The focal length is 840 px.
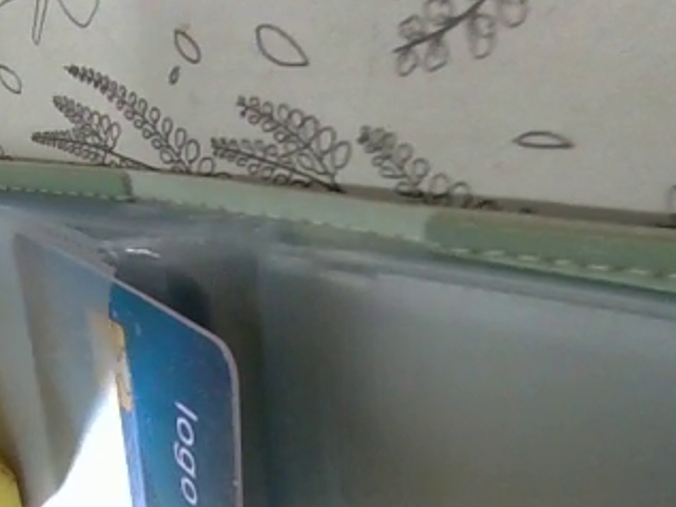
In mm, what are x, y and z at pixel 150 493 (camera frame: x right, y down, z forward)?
(-22, 28, 95)

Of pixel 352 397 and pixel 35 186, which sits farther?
pixel 35 186

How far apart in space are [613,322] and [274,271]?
3.6cm

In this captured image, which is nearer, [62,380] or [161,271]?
[161,271]

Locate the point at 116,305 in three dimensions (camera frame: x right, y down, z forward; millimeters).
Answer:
(-25, 6, 92)

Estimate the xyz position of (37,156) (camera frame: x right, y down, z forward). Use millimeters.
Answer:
(-43, -14, 118)

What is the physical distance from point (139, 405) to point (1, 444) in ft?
0.19

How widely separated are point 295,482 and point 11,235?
0.05 m

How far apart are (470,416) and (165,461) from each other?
3.4cm

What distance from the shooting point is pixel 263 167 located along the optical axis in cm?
9.6

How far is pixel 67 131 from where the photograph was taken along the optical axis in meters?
0.11

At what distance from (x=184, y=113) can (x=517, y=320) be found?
4.6 cm

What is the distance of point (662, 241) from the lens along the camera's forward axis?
7.4 cm

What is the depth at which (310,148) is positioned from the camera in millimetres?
92

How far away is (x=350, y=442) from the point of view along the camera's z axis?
94 mm

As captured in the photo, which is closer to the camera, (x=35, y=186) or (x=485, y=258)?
(x=485, y=258)

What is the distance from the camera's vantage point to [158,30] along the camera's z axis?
98mm

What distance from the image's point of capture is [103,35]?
0.10 meters

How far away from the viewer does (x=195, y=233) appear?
0.322 ft

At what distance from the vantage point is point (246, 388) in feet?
0.32

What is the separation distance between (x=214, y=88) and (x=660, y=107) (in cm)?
4.7
